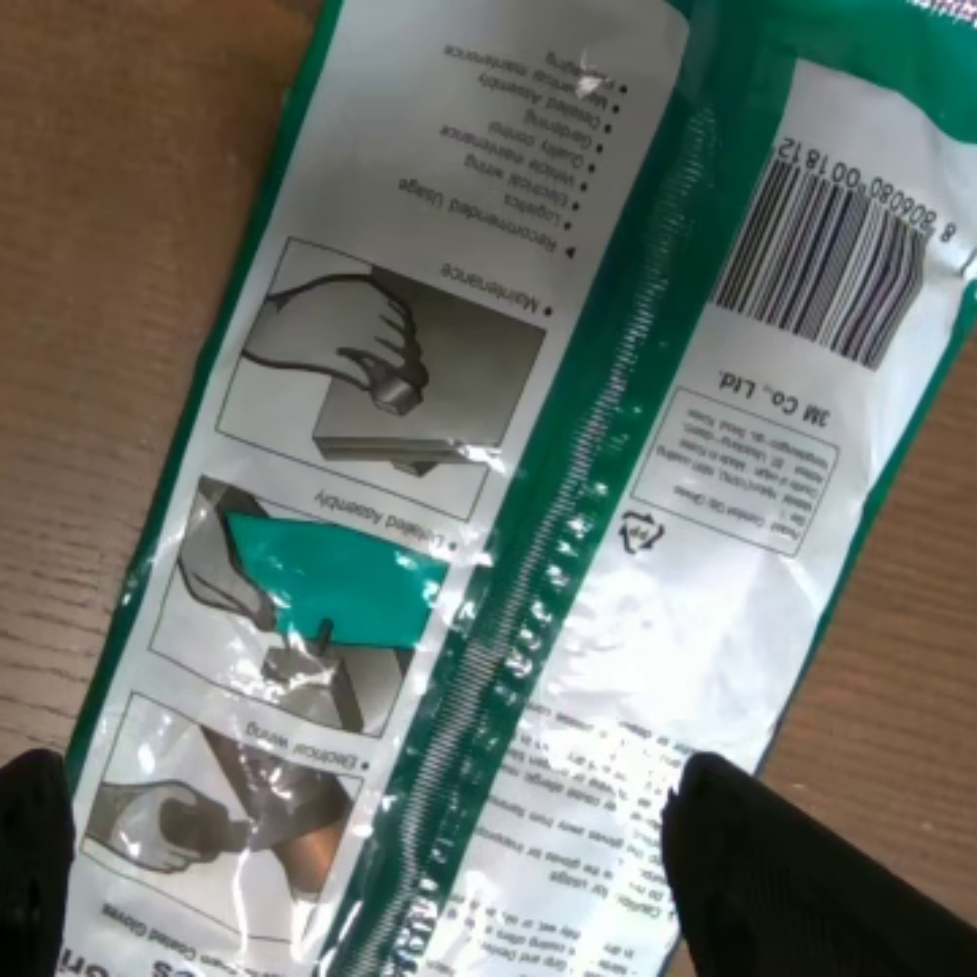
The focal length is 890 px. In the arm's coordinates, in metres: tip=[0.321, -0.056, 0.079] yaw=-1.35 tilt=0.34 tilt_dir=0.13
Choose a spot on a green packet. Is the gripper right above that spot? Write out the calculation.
Green packet: at (641, 218)
Going straight down, the gripper lands at: (346, 617)
Gap right in the image ≈ 0.052 m
Gap up in the image ≈ 0.075 m
Image right, in the arm's axes = (cos(yaw), sin(yaw)) = (cos(-1.35), sin(-1.35)) = (0.219, -0.976)
Image up, in the arm's axes = (-sin(yaw), cos(yaw)) = (0.976, 0.219)
Move = gap right * image right + gap up * image up = 0.052 * (0.219, -0.976) + 0.075 * (0.976, 0.219) = (0.085, -0.034) m
Goal = tip + move = (0.321, -0.056) + (0.085, -0.034) = (0.406, -0.090) m
Distance to move = sqrt(0.085^2 + (-0.034)^2) = 0.092 m
Lined up (within 0.02 m)? 0.092 >= 0.02, so no
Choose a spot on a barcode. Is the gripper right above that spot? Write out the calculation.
Barcode: at (823, 275)
Going straight down, the gripper lands at: (346, 617)
Gap right in the image ≈ 0.084 m
Gap up in the image ≈ 0.065 m
Image right, in the arm's axes = (cos(yaw), sin(yaw)) = (cos(-1.35), sin(-1.35)) = (0.219, -0.976)
Image up, in the arm's axes = (-sin(yaw), cos(yaw)) = (0.976, 0.219)
Move = gap right * image right + gap up * image up = 0.084 * (0.219, -0.976) + 0.065 * (0.976, 0.219) = (0.082, -0.068) m
Goal = tip + move = (0.321, -0.056) + (0.082, -0.068) = (0.403, -0.124) m
Distance to move = sqrt(0.082^2 + (-0.068)^2) = 0.107 m
Lined up (within 0.02 m)? 0.107 >= 0.02, so no
